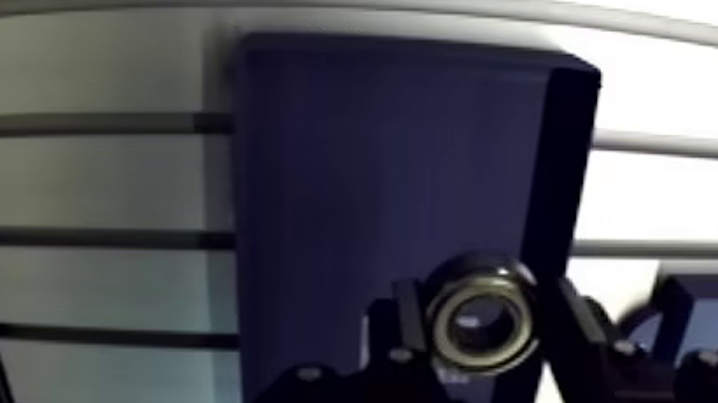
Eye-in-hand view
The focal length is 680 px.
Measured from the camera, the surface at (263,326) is 277 mm away.
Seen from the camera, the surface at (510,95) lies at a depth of 248 mm.
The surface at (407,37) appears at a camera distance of 241 mm.
